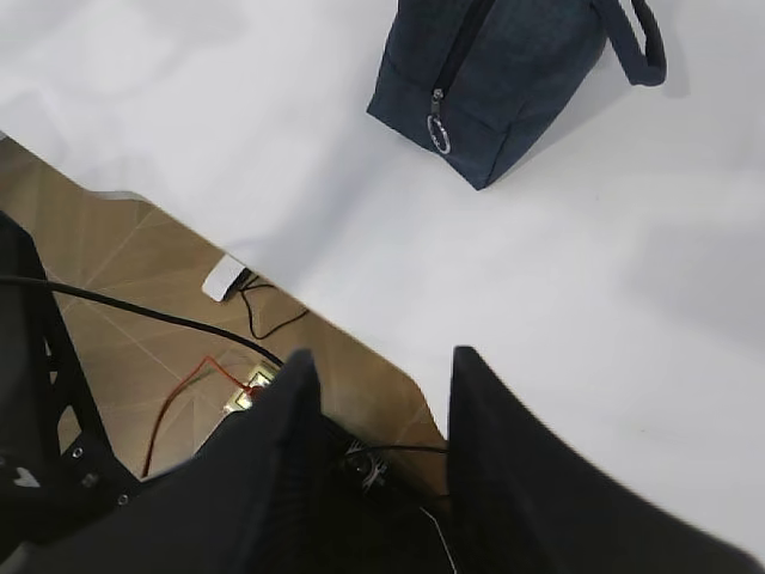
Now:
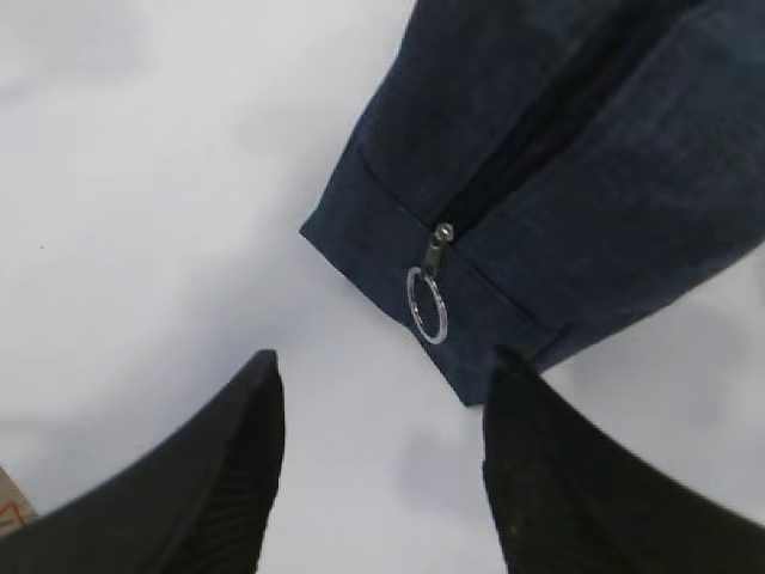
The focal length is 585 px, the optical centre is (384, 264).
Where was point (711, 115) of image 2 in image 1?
[525, 20]
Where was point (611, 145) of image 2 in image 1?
[490, 40]
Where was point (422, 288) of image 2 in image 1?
[435, 126]
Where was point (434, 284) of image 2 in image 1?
[439, 122]
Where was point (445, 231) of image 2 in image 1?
[438, 93]
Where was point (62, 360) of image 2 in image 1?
[253, 209]
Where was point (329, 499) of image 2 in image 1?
[409, 250]
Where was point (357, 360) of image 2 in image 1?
[412, 180]
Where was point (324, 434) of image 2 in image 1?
[401, 221]
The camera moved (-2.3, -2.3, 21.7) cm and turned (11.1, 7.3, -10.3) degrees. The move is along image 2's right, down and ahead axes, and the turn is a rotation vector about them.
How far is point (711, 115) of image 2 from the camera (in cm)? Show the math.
Same point in image 1: (525, 20)
Lens distortion: small
Without the rotation = (525, 20) rotated by (-11.1, -7.3, 10.3) degrees = (471, 168)
Disparity in x = 471 - 711 = -240 px
Pixels from centre = 471 - 384 = 87 px
Depth = (focal length * move right - pixels from centre * move ahead) / disparity = (585 * (-2.3) - 87 * 21.7) / (-240) = (-1345.5 - 1887.9) / (-240) = -3233.4 / (-240) = 13.5 cm
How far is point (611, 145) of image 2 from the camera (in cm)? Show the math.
Same point in image 1: (490, 40)
Lens distortion: small
Without the rotation = (490, 40) rotated by (-11.1, -7.3, 10.3) degrees = (437, 179)
Disparity in x = 437 - 611 = -174 px
Pixels from centre = 437 - 384 = 53 px
Depth = (focal length * move right - pixels from centre * move ahead) / disparity = (585 * (-2.3) - 53 * 21.7) / (-174) = (-1345.5 - 1150.1) / (-174) = -2495.6 / (-174) = 14.3 cm
